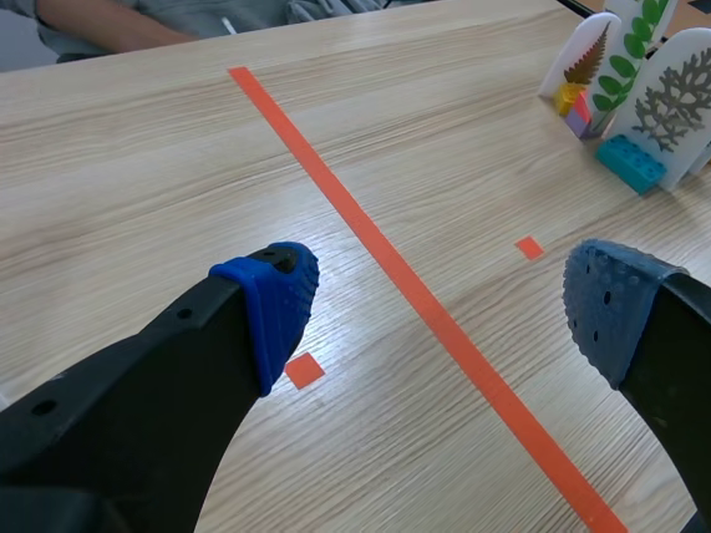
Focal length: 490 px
> In OpenGL-style texture coordinates with v = 0 at the bottom of the image, which has the greater v, the teal brick at <631, 163> or the fern card at <585, 60>?
Options: the fern card | the teal brick
the fern card
> Which way should the wrist camera pan, right or left, to bring the teal brick at <631, 163> to the middle of the image?
Options: left | right
right
